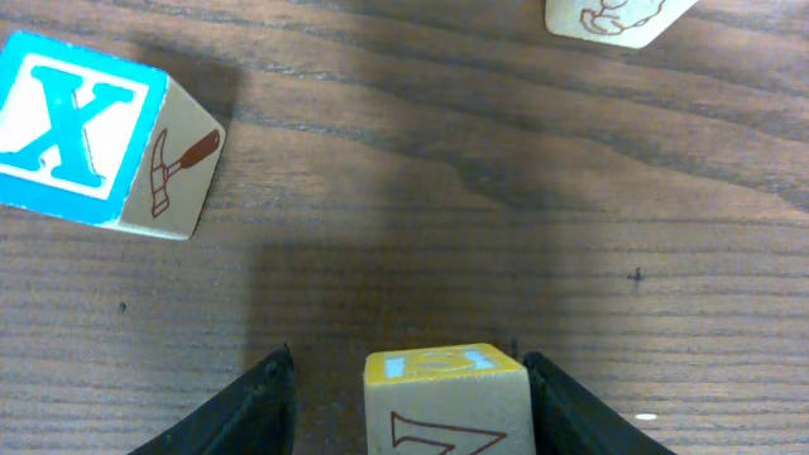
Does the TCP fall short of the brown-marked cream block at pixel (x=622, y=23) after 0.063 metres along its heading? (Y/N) N
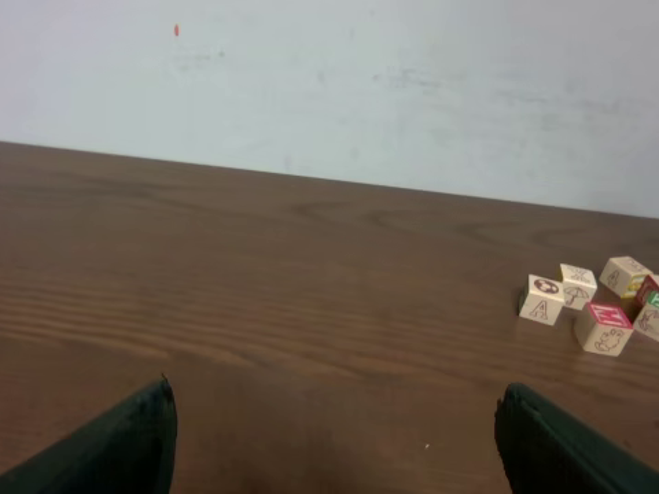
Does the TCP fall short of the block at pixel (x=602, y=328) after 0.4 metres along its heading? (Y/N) N
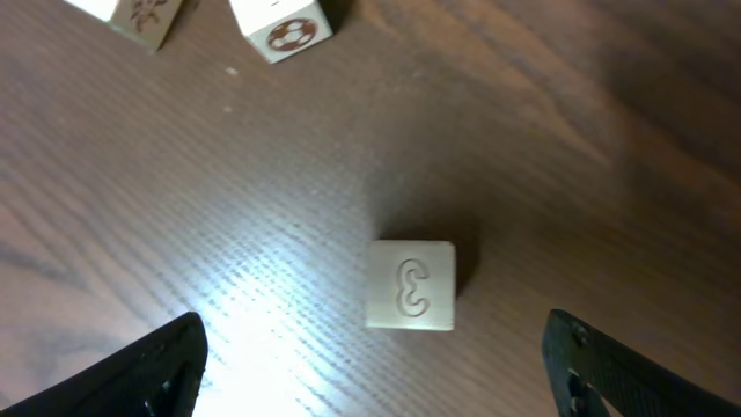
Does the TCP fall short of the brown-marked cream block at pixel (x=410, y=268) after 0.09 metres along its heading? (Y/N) N
